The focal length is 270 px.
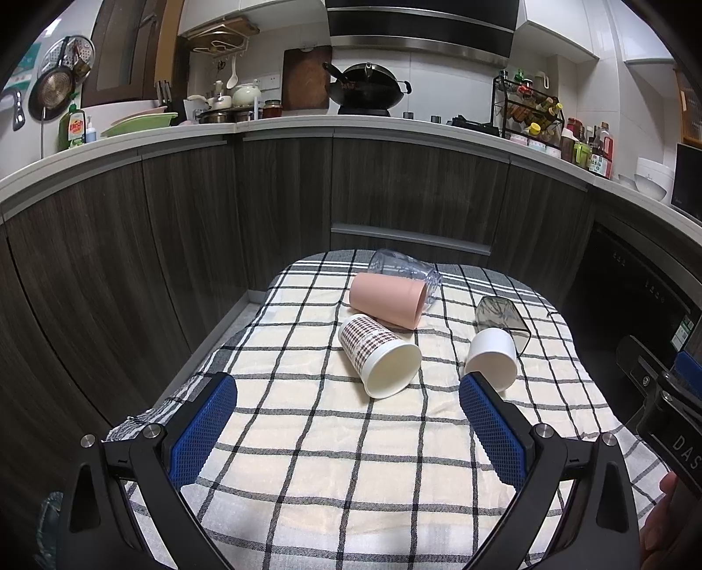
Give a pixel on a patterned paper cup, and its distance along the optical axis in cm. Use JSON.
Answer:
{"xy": [377, 355], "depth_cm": 26.3}

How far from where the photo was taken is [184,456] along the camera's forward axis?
0.061 meters

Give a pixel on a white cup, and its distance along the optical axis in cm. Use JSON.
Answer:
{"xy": [492, 358], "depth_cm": 27.3}

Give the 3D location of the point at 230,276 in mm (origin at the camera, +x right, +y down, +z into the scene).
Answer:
(-475, -89, 1016)

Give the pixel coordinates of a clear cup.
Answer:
[408,270]

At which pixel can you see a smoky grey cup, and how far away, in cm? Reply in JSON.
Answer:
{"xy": [503, 320], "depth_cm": 34.9}

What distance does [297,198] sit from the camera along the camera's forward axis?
908mm

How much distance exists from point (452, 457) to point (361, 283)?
26.6 cm

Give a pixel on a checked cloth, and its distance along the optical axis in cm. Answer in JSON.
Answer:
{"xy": [307, 439], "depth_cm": 24.2}

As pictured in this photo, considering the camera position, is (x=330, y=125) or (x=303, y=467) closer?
(x=303, y=467)

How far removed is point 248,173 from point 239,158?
0.237 ft

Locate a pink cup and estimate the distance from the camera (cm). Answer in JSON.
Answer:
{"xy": [388, 298], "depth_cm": 37.5}

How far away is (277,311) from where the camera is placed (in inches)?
16.47

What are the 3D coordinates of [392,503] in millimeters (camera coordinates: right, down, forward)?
(39, 181, 186)

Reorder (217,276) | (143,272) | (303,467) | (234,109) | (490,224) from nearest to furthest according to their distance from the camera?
(303,467) < (143,272) < (490,224) < (217,276) < (234,109)

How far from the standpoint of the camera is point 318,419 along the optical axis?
0.263m

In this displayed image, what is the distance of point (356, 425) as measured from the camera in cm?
25.9

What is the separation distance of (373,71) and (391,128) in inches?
11.62

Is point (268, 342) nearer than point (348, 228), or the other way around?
point (268, 342)

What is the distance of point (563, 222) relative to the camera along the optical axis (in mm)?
728

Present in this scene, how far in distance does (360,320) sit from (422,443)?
0.160m

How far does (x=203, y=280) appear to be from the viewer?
2.750 feet

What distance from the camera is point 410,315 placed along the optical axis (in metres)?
0.363
